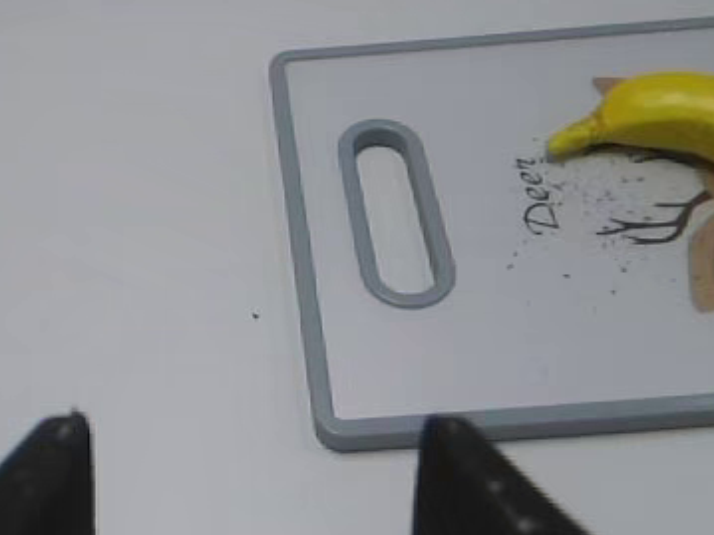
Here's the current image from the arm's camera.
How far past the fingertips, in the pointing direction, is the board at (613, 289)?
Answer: 26.3 cm.
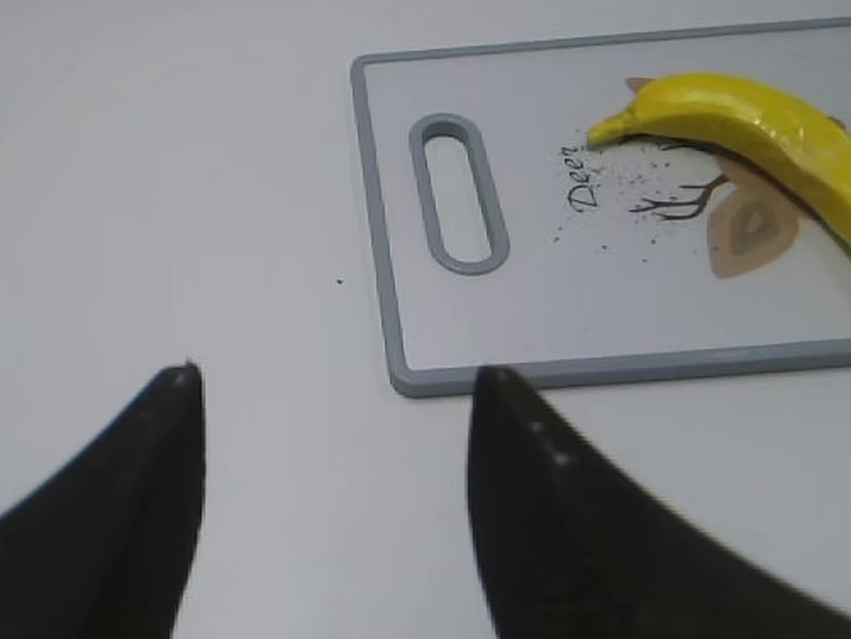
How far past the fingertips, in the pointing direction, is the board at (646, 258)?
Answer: 26.2 cm.
